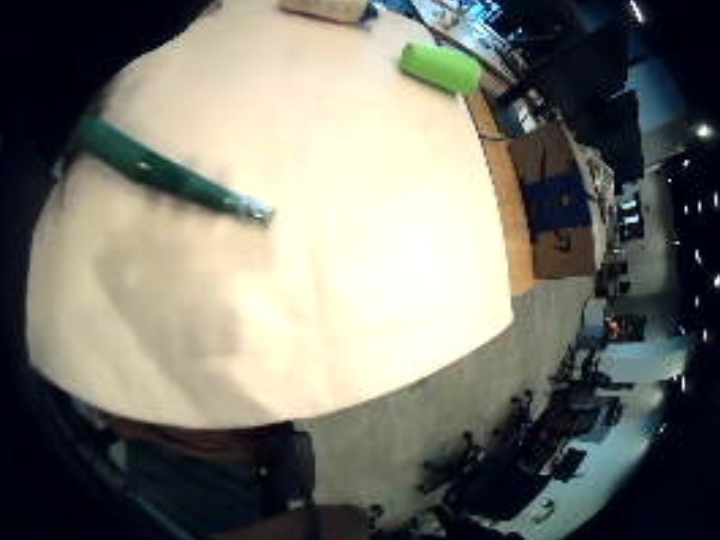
1. Distance of the point at (x=289, y=335) from the lens in inches?
7.9 in
2. How far apart, point to point, are the point at (x=188, y=199) and the point at (x=484, y=291) in inches?
16.6 in
3. How far apart are the point at (x=188, y=386) and the point at (x=289, y=335) in real space, point to point in inches?
4.8 in
4. Is the point at (x=172, y=275) less than 3.6 in from the camera?
No
5. Please identify which of the point at (x=191, y=161) and the point at (x=302, y=101) is nearest the camera.
The point at (x=191, y=161)
